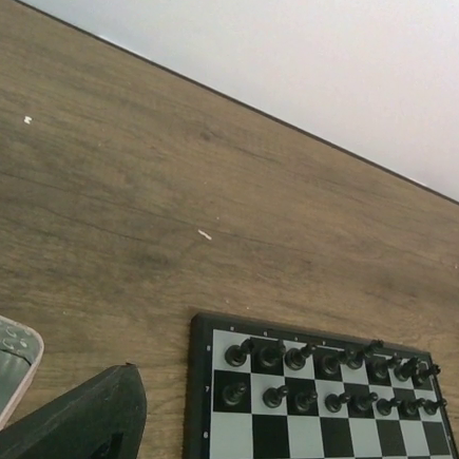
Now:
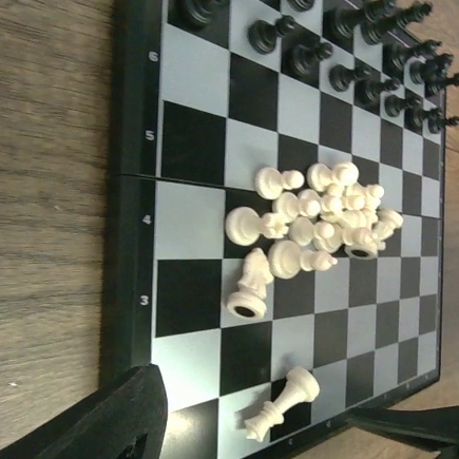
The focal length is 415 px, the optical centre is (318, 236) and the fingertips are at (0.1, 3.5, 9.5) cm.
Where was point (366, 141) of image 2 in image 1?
[366, 443]
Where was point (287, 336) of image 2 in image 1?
out of view
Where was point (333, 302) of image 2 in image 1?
out of view
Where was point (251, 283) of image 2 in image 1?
out of view
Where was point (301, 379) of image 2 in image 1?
out of view
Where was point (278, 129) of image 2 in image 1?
[290, 456]
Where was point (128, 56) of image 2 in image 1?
[191, 439]
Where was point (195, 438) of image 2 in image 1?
out of view
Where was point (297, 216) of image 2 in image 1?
out of view
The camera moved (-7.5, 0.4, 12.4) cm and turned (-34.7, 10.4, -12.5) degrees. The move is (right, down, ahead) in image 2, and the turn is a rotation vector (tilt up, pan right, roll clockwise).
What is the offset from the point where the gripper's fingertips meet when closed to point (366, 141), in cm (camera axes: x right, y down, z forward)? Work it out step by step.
Same point in image 1: (366, 443)
Lens distortion: small
Without the rotation = (366, 443) rotated by (34.7, -10.4, 12.5) degrees = (273, 174)
Disparity in x = 273 - 366 = -93 px
Pixels from centre = 273 - 318 = -45 px
Depth = (focal length · move right - pixels from centre · move ahead) / disparity = (415 · (-7.5) - (-45) · 12.4) / (-93) = (-3112.5 - (-558)) / (-93) = -2554.5 / (-93) = 27.5 cm
Right of the camera = (x - centre x) · depth / focal length = (366 - 318) · 27.5 / 415 = 3.2 cm
Down from the camera = (y - centre y) · depth / focal length = (141 - 236) · 27.5 / 415 = -6.3 cm
From the fingertips = (right, down, depth) - fingertips = (3.2, -6.3, 27.5) - (0.1, 3.5, 9.5) = (3.1, -9.8, 18.0) cm
Would the fingertips close on that exact spot? no
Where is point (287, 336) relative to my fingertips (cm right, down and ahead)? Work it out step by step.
Same point in image 1: out of view, so can't triangulate
Estimated depth ≈ 22.0 cm
Right of the camera = (x - centre x) · depth / focal length = (287 - 318) · 22.0 / 415 = -1.6 cm
Down from the camera = (y - centre y) · depth / focal length = (336 - 236) · 22.0 / 415 = 5.3 cm
From the fingertips = (right, down, depth) - fingertips = (-1.6, 5.3, 22.0) - (0.1, 3.5, 9.5) = (-1.7, 1.8, 12.5) cm
Would the fingertips close on that exact spot? no
